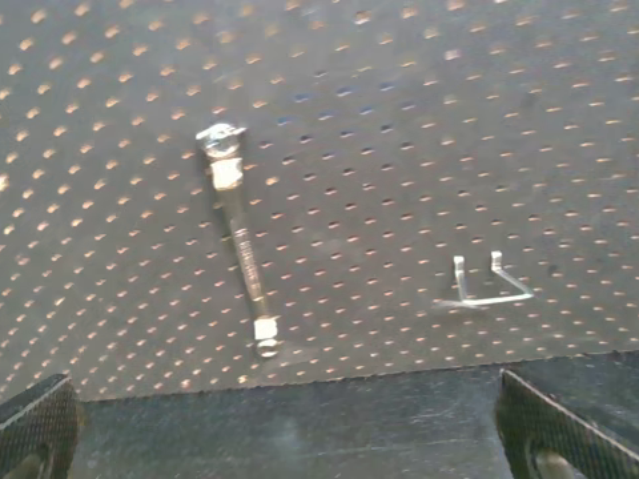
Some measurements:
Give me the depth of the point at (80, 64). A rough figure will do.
Close to 24 cm.
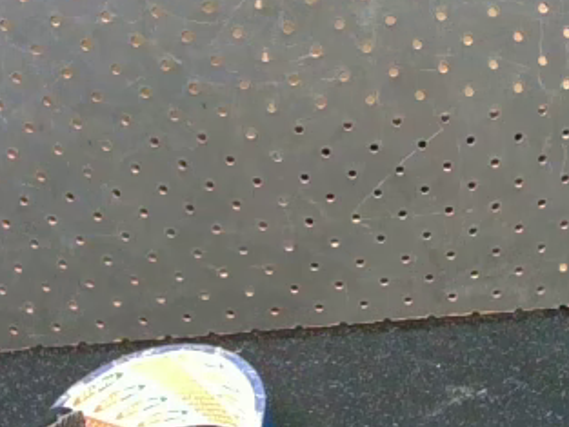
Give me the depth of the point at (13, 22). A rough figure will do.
Close to 32 cm.
